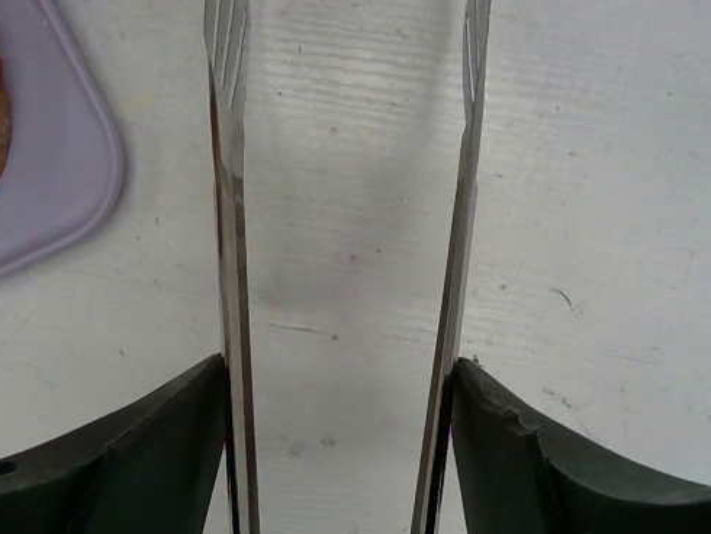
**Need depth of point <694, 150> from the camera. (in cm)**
Looks like 22.3 cm.

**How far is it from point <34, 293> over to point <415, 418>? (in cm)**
That's roughly 16.9 cm.

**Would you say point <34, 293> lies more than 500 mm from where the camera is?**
no

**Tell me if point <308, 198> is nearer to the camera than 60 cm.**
yes

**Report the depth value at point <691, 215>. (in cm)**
Looks like 22.8 cm.

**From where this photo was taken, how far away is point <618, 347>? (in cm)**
Around 23.9 cm.

